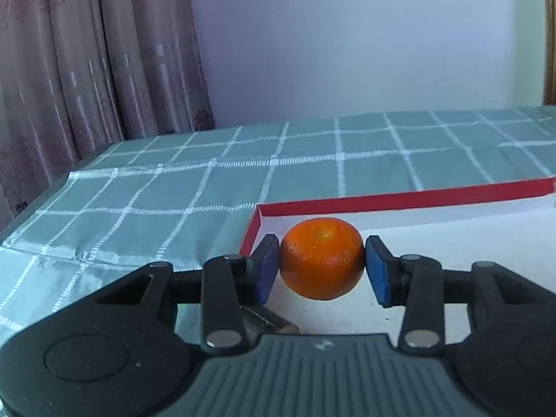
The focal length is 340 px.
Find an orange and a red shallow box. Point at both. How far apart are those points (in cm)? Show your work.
Orange: at (321, 252), depth ~ 12.6 cm
Red shallow box: at (543, 228), depth ~ 26.8 cm
Offset in the image plane ~ 21.2 cm
Depth offset = 26.8 - 12.6 = 14.2 cm
Total distance = sqrt(offset in the image plane**2 + depth offset**2) = sqrt(21.2**2 + 14.2**2) = 25.5 cm
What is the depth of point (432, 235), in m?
0.284
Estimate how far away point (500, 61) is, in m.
0.934
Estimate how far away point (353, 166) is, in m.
0.429
